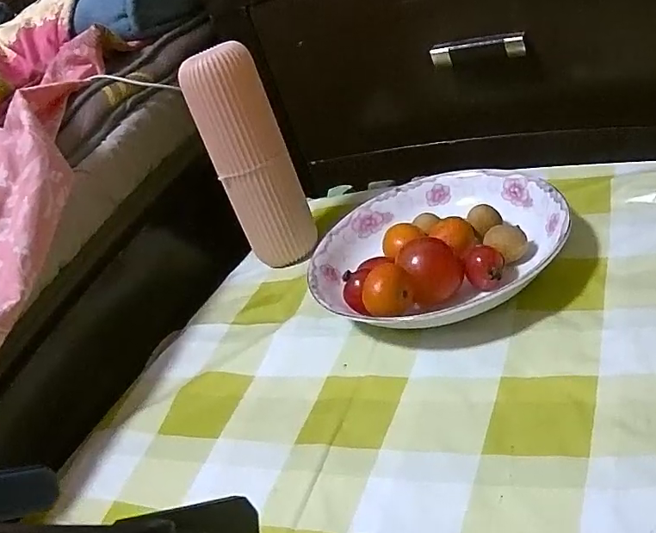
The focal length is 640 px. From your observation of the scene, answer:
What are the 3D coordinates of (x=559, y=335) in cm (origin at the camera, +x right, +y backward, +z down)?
(13.5, -36.0, 3.8)

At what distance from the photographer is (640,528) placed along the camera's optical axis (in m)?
0.240

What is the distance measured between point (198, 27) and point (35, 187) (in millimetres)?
321

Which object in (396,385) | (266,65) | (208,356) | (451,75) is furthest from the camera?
(266,65)

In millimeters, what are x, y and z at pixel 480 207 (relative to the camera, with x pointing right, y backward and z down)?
(106, -448, -43)

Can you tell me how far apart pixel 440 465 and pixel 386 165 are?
17.48 inches

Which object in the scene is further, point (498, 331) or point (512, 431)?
point (498, 331)

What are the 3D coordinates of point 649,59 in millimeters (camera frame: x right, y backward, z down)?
(283, -525, -206)

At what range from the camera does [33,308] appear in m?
0.466

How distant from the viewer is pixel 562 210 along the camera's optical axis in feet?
1.335

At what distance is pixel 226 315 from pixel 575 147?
0.372 m

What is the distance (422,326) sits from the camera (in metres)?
0.377

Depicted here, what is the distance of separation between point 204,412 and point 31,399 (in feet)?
0.486

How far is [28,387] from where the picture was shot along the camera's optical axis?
0.449 metres

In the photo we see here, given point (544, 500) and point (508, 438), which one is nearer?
point (544, 500)

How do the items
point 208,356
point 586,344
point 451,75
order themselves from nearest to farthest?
1. point 586,344
2. point 208,356
3. point 451,75

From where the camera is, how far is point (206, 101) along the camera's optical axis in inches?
18.42

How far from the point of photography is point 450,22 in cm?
58.4

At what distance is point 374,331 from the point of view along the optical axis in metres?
0.427

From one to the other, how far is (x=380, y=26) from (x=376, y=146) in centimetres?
13.8

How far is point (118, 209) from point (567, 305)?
0.397m

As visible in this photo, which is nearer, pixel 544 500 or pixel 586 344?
pixel 544 500

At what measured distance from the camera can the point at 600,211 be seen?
442mm
